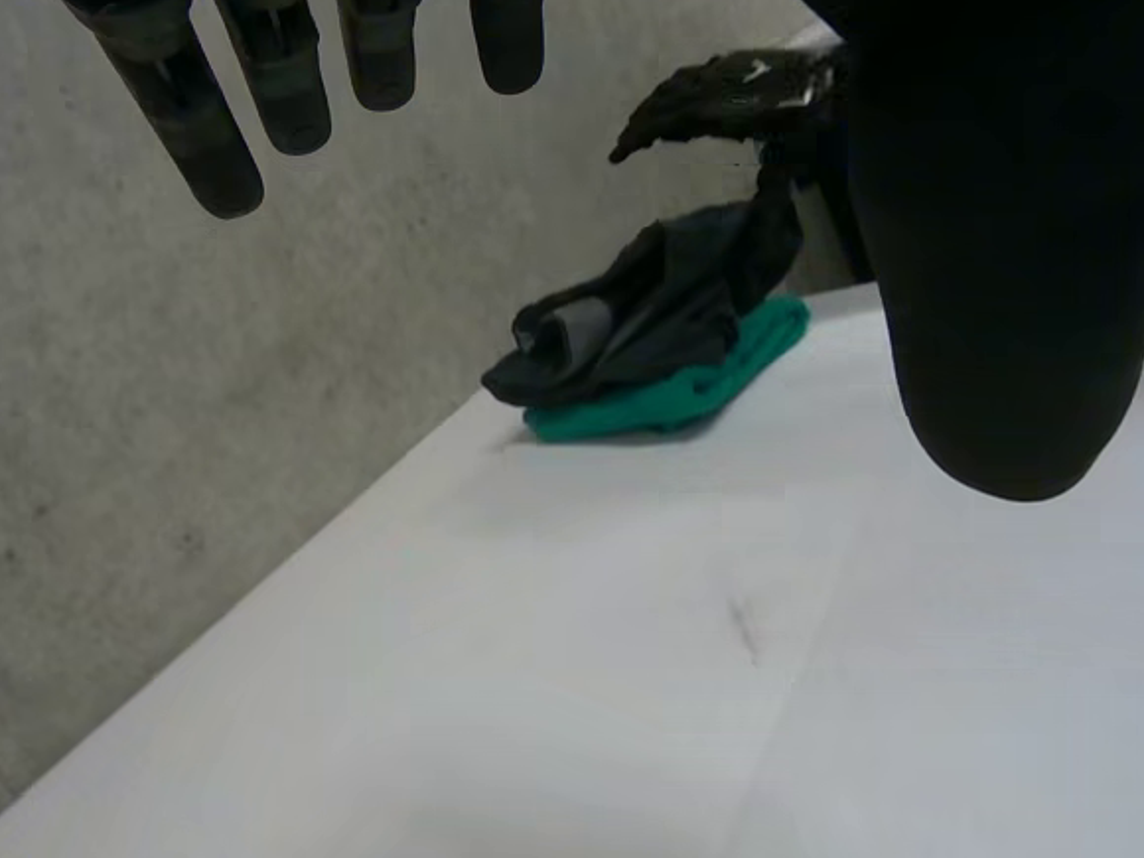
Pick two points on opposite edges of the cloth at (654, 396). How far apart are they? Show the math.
Physical size ≈ 22.5 cm
Edges: (558, 441), (806, 327)
Size in pixels = √((806 - 558)² + (441 - 327)²) = 273 px
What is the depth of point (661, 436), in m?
0.595
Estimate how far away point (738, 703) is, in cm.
33.5
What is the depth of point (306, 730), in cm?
46.7
